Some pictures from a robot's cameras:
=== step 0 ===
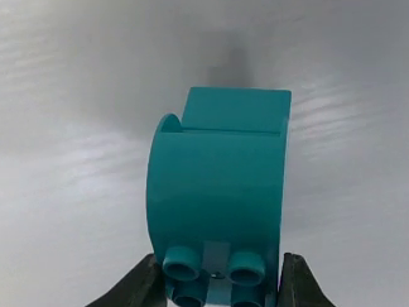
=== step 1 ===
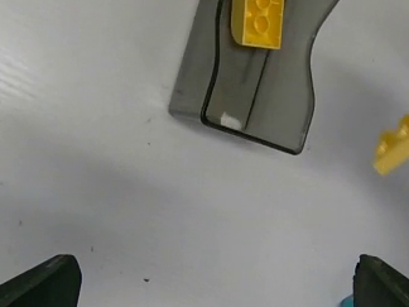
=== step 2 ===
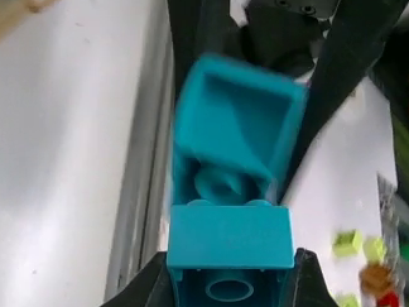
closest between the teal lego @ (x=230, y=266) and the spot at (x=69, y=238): teal lego @ (x=230, y=266)
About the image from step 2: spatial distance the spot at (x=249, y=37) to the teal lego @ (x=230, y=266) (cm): 40.9
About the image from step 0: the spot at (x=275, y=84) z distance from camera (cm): 18.0
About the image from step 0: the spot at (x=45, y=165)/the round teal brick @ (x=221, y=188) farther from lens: spot at (x=45, y=165)
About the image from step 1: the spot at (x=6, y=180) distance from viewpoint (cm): 31.6
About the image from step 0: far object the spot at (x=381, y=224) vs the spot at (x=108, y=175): spot at (x=381, y=224)
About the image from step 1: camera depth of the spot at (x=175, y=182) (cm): 36.8
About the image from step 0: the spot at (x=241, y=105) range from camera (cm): 13.4
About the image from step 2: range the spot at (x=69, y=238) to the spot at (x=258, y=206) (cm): 26.4
